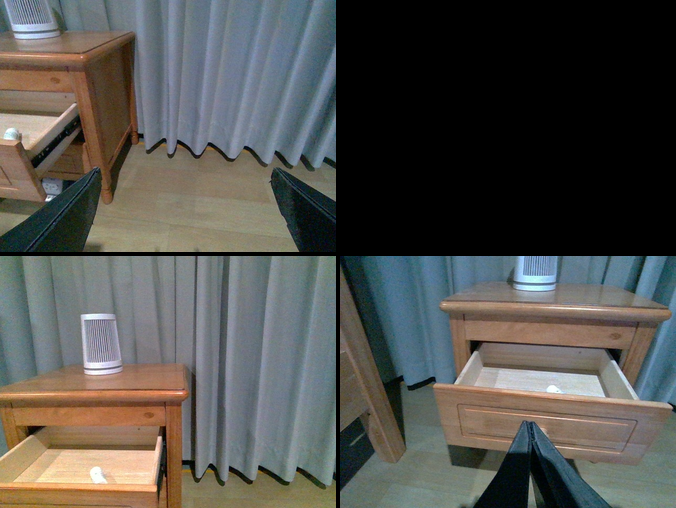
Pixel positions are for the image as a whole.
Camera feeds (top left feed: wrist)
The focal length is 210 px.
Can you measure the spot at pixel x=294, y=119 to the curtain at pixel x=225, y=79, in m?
About 0.310m.

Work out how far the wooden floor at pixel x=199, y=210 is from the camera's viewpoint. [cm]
About 71.4cm.

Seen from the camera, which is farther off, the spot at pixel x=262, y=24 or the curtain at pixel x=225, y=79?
The curtain at pixel x=225, y=79.

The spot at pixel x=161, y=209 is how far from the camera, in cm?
About 71.9cm.

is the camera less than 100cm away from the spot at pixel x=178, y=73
Yep.

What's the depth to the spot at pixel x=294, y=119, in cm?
About 79.1cm.

